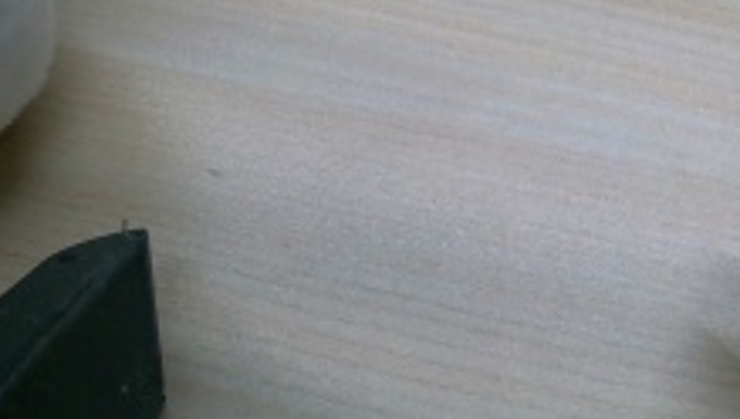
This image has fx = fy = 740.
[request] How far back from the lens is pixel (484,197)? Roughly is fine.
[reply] 12 centimetres
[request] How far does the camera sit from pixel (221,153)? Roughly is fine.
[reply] 12 centimetres
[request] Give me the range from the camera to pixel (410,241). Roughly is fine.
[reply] 11 centimetres
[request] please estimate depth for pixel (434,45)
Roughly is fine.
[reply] 13 centimetres
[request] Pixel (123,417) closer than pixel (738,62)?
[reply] yes
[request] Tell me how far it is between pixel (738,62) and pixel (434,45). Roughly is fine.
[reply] 5 centimetres
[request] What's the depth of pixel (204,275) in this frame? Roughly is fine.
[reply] 11 centimetres
